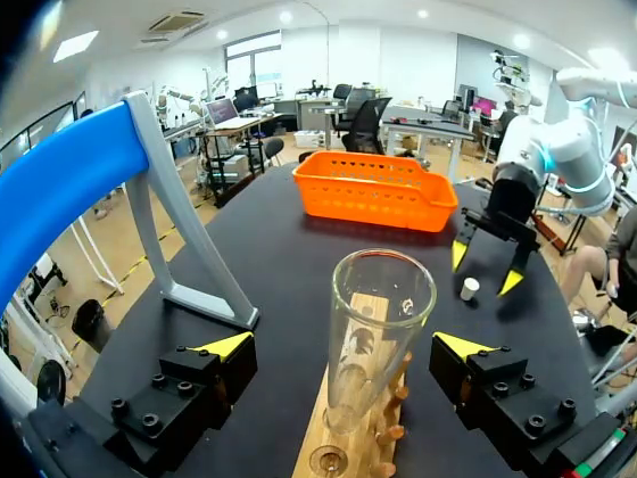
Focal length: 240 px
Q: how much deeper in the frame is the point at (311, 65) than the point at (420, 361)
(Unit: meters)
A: 4.02 m
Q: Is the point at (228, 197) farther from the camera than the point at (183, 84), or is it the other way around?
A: the point at (183, 84)
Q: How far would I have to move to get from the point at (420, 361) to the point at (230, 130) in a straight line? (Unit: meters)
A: 1.89 m
